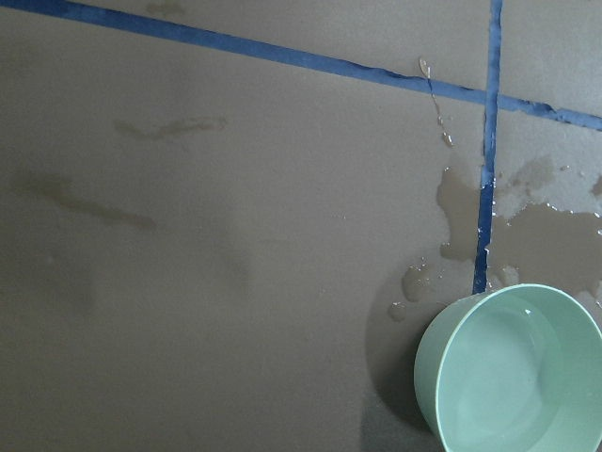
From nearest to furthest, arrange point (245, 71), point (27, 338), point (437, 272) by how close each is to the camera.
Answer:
point (27, 338), point (245, 71), point (437, 272)

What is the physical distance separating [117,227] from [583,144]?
1.054 feet

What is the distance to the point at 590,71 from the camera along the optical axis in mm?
322

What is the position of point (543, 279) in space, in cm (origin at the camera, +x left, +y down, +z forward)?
(-16.8, 3.5, 30.4)

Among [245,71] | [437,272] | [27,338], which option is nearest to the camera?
[27,338]

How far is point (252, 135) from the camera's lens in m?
0.256

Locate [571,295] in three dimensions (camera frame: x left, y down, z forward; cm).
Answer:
(-19.1, 4.7, 30.9)

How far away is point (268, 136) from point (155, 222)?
3.20 inches

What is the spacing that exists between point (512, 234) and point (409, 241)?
0.078 m

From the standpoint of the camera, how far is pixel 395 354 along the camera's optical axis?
27.3 cm

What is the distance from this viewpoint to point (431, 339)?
0.841 feet

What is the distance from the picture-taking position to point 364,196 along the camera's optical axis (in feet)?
0.893

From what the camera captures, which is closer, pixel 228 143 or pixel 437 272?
pixel 228 143

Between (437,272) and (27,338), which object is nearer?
(27,338)

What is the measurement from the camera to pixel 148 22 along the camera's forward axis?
9.58 inches

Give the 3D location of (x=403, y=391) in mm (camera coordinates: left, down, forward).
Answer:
(-63, 101, 273)

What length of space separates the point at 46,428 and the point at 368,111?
25.2 centimetres

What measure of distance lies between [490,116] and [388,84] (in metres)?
0.077

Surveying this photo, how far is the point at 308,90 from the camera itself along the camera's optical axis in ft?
0.871

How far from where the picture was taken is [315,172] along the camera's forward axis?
0.265 metres

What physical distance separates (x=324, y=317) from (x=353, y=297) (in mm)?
22

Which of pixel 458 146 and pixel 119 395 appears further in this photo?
pixel 458 146

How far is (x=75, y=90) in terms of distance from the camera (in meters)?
0.232
